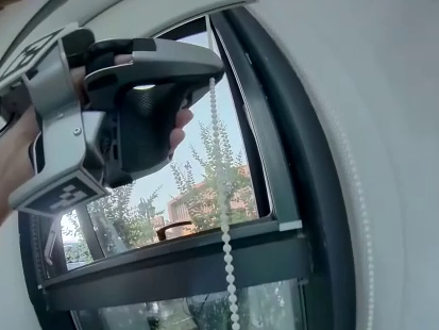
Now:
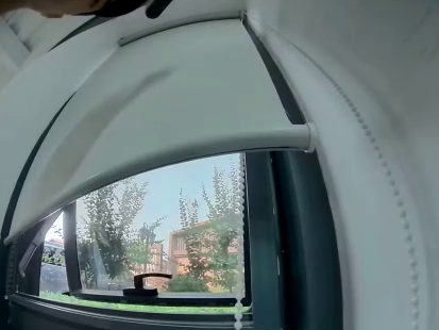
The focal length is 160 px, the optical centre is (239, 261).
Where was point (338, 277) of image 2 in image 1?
[334, 168]
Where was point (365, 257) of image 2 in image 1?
[348, 146]
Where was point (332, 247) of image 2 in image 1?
[326, 148]
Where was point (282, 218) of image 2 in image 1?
[285, 138]
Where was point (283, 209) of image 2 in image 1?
[284, 130]
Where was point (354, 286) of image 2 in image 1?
[346, 169]
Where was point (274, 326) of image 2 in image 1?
[294, 216]
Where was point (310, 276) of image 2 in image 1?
[314, 168]
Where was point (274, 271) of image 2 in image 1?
[286, 176]
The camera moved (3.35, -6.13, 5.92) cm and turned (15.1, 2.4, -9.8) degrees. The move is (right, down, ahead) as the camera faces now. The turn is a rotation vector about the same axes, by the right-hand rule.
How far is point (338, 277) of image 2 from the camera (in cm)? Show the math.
Same point in image 1: (334, 168)
Lens distortion: too large to triangulate
Depth ≈ 13.3 cm
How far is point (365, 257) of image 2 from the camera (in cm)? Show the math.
Same point in image 1: (348, 146)
Lens distortion: too large to triangulate
Depth ≈ 10.2 cm
